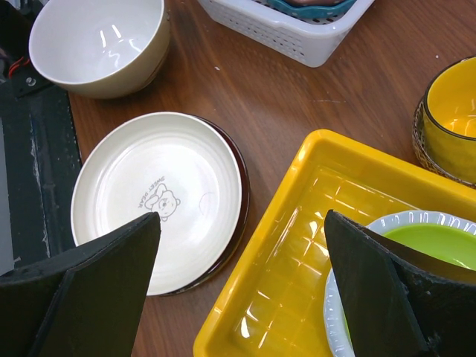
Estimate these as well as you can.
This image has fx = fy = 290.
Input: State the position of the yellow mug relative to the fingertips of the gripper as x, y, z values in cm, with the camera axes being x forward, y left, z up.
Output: (11.9, -19.3, 10.0)
